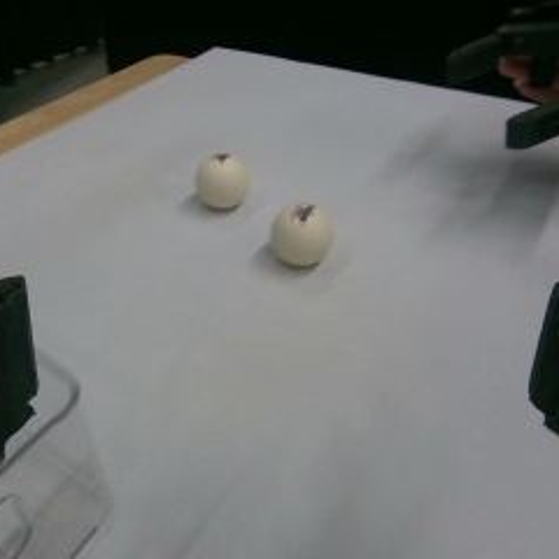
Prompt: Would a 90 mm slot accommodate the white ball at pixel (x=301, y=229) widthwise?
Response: Yes.

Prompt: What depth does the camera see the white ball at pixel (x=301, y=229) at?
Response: It's about 309 mm away.

